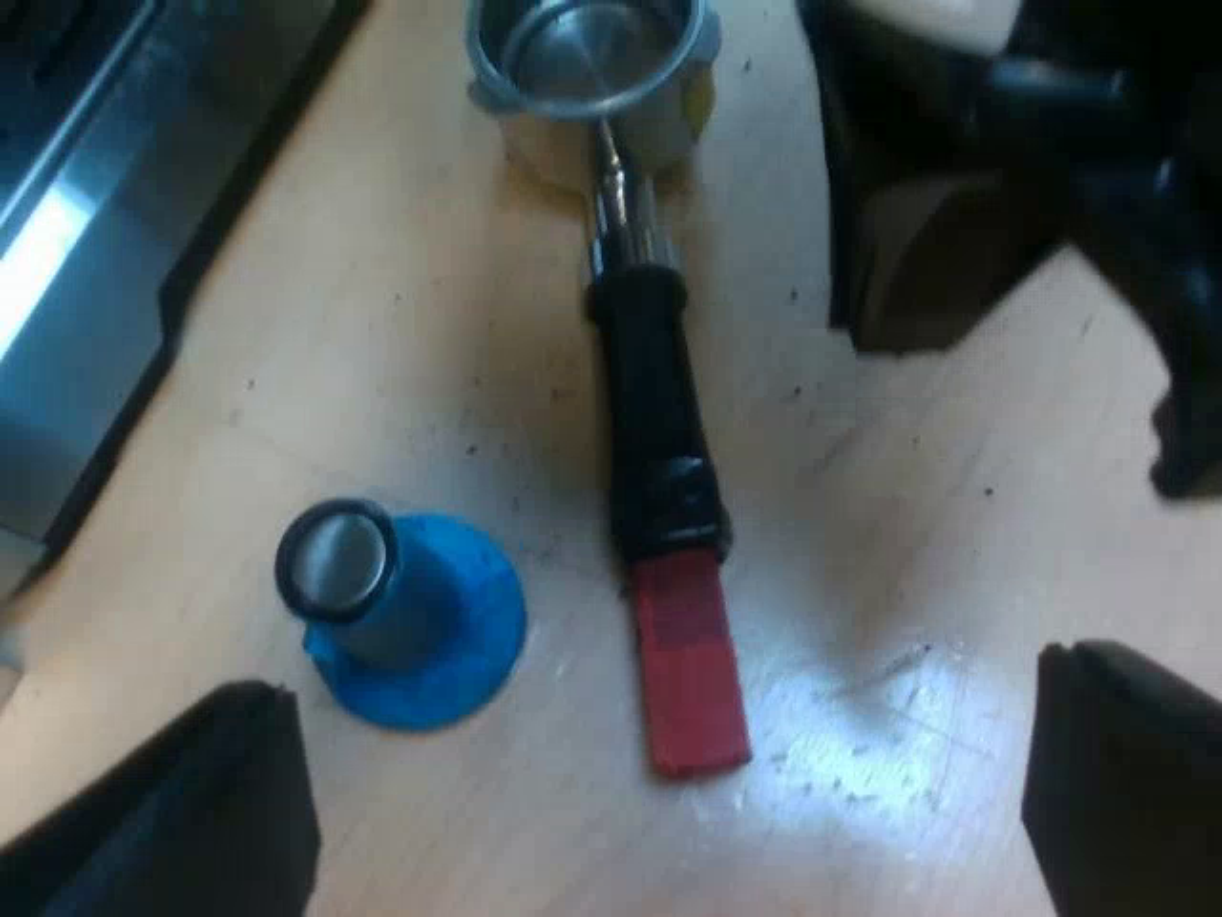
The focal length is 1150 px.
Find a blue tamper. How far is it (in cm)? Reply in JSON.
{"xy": [409, 602], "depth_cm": 22.4}
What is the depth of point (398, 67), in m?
0.327
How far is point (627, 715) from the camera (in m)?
0.272
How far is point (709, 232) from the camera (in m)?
0.305
